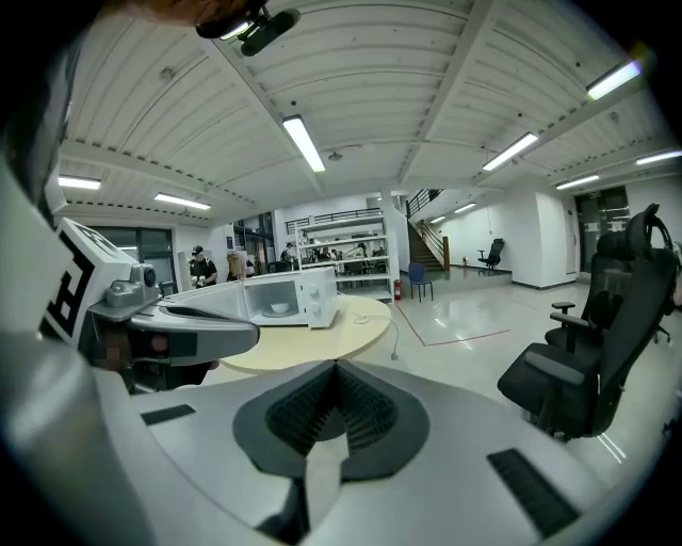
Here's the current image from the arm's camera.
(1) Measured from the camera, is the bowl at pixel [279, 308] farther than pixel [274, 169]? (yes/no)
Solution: No.
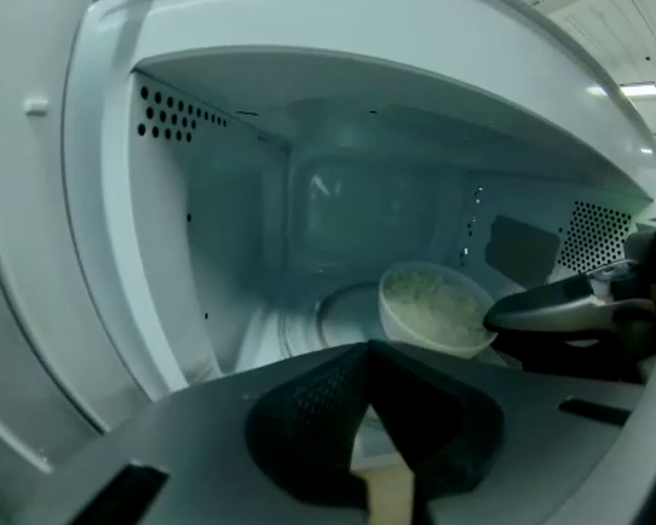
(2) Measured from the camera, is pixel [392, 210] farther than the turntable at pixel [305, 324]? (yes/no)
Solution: Yes.
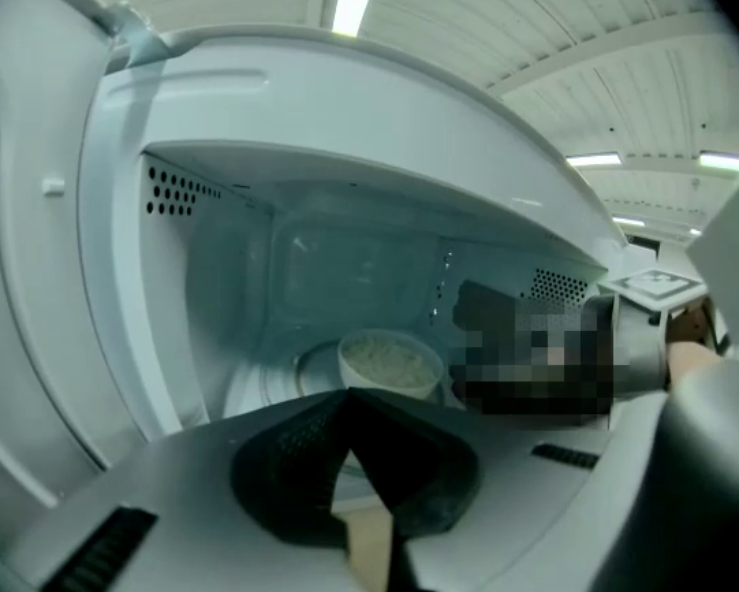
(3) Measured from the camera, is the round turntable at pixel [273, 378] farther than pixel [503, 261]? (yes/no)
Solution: No.
